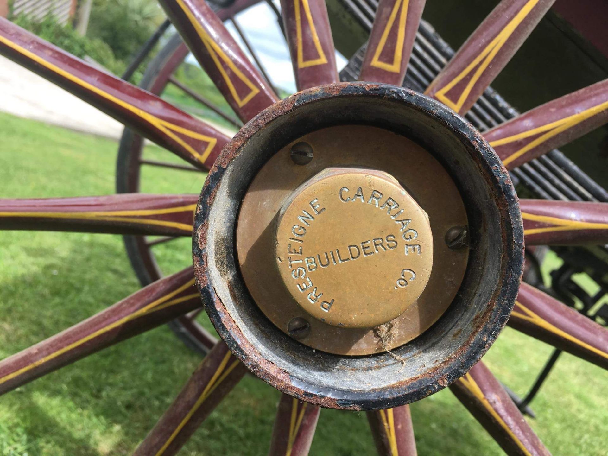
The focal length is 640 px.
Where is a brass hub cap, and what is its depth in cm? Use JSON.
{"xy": [354, 248], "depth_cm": 28.7}
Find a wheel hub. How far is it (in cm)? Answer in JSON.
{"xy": [358, 246], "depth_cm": 28.7}
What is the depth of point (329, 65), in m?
0.329
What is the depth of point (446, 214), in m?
0.309
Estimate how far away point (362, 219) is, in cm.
28.6
